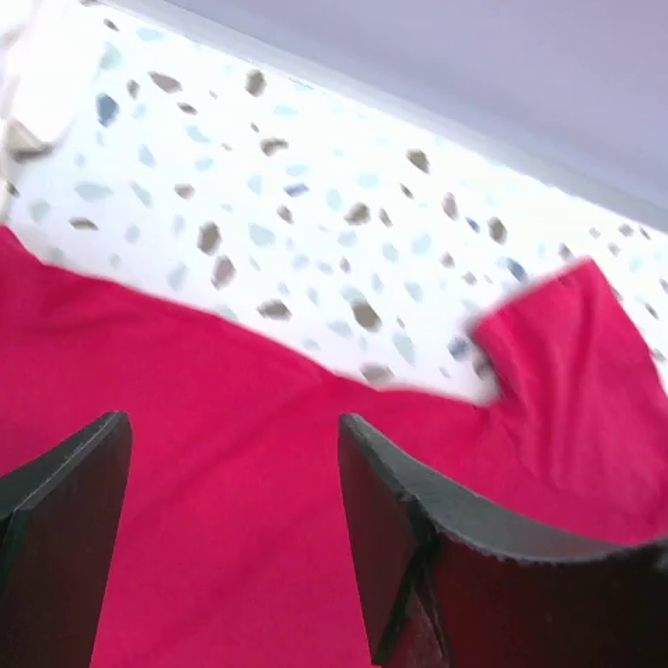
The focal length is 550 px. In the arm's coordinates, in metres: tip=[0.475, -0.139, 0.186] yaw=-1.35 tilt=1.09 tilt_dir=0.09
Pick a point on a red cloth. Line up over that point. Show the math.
Red cloth: at (11, 349)
Going straight down, the gripper lands at: (167, 447)
Gap right in the image ≈ -0.086 m
Gap up in the image ≈ 0.051 m
Image right, in the arm's axes = (cos(yaw), sin(yaw)) = (cos(-1.35), sin(-1.35)) = (0.219, -0.976)
Image up, in the arm's axes = (-sin(yaw), cos(yaw)) = (0.976, 0.219)
Move = gap right × image right + gap up × image up = -0.086 × (0.219, -0.976) + 0.051 × (0.976, 0.219) = (0.031, 0.095) m
Goal = tip + move = (0.475, -0.139) + (0.031, 0.095) = (0.506, -0.044) m
Length of the move = √(0.031² + 0.095²) = 0.100 m
Lined up before moving (within 0.02 m)? 0.100 ≥ 0.02, so no
